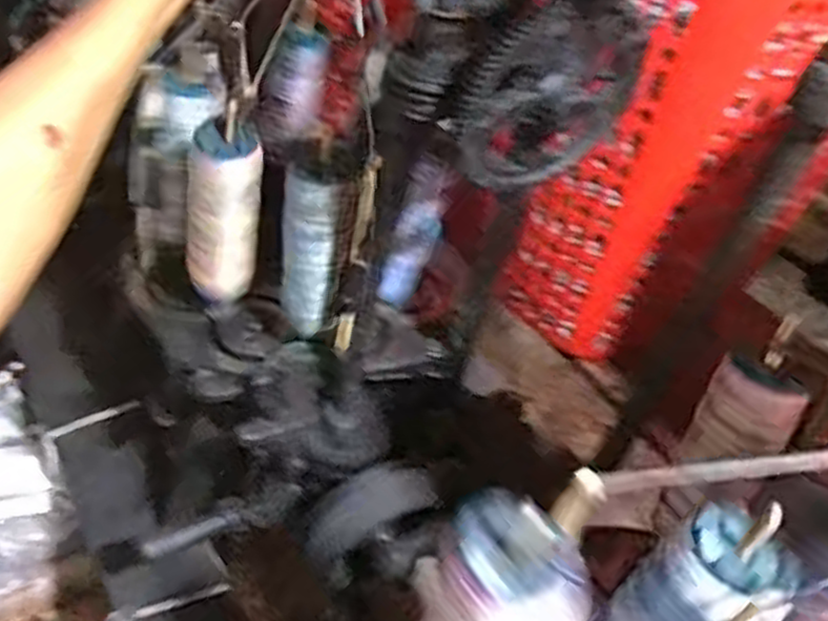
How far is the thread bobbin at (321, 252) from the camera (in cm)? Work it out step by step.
Edges: (321, 144), (308, 340)
Actual size ≈ 15.0 cm
Apparent size = √((321 - 308)² + (340 - 144)²) = 196 px
Focal length ≈ 810 px
Distance = focal length × actual size / apparent size = 810 × 15.0 / 196 = 62.0 cm
